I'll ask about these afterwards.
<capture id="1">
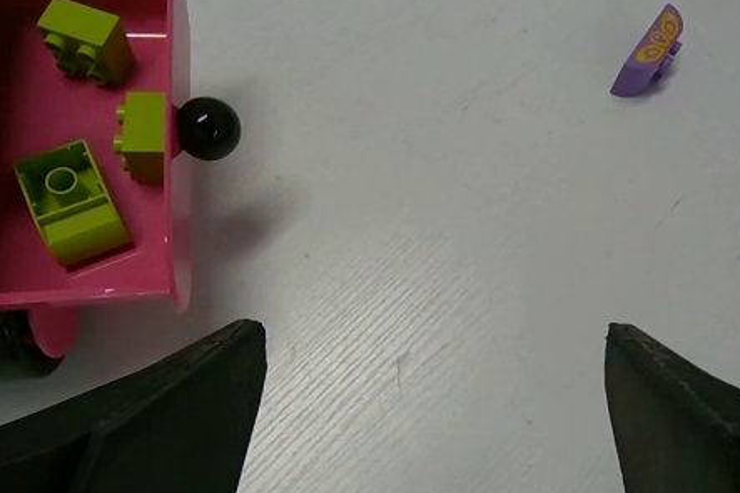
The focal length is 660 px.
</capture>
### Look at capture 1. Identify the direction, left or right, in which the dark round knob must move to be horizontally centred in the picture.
Right.

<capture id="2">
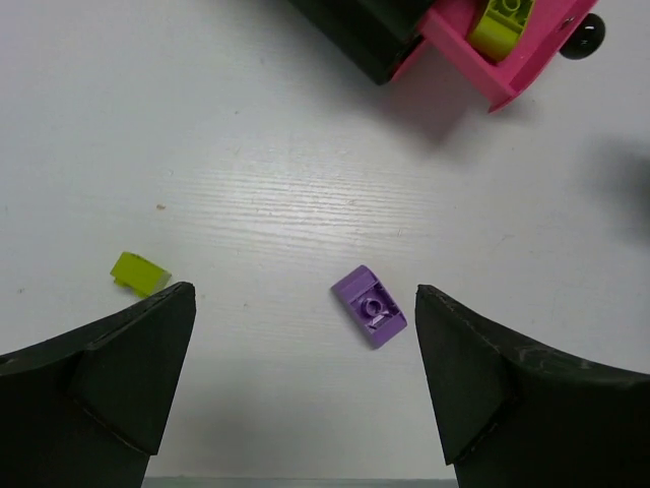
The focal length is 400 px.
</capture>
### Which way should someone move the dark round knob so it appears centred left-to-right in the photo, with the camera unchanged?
Left.

